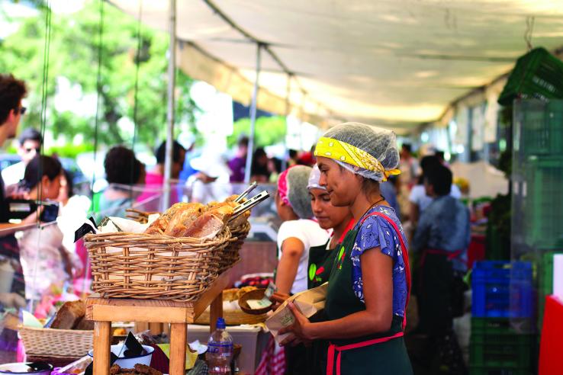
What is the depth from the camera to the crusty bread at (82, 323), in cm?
328.7
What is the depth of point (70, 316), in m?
3.246
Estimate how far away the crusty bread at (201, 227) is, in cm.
246.5
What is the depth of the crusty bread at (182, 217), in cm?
255.3
